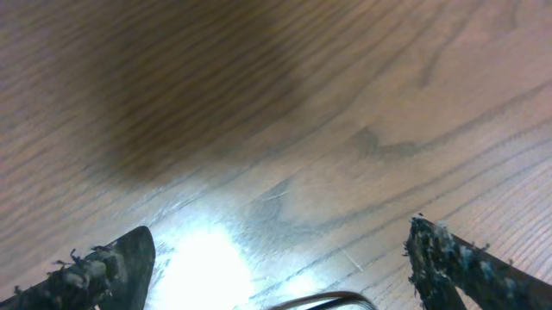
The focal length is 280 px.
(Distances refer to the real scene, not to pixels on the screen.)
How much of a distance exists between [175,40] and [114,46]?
0.094ft

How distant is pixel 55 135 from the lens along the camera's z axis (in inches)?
5.19

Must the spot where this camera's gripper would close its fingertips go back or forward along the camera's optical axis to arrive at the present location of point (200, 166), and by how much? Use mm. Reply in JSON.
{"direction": "forward", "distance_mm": 53}

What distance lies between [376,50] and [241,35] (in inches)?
3.12

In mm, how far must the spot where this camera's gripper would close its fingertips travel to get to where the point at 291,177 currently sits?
69

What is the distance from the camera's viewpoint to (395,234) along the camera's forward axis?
0.588 feet

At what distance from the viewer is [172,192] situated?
0.146 meters

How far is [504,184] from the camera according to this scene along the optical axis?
195mm

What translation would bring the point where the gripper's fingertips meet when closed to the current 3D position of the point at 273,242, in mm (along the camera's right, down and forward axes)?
(0, 16, 67)

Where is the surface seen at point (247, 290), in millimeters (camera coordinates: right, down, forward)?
(-15, 79, 161)

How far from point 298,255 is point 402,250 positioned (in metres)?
0.071

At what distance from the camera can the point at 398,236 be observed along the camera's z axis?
0.180m

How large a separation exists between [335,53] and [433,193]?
0.111m

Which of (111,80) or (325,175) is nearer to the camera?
(111,80)

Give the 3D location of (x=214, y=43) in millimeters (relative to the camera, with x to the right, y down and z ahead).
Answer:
(-30, -57, 143)

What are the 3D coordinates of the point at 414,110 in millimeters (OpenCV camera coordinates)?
(87, -27, 173)

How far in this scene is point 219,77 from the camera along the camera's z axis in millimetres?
145

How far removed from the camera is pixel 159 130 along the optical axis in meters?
0.142

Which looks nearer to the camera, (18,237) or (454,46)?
(18,237)

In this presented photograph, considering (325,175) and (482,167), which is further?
(482,167)

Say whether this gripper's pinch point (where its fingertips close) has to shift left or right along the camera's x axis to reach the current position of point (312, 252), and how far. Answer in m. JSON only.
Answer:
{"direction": "right", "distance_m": 0.024}

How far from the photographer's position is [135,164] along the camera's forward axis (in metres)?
0.141

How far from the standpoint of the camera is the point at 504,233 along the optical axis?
0.200 m

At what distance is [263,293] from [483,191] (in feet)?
0.535

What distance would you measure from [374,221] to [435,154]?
0.059m
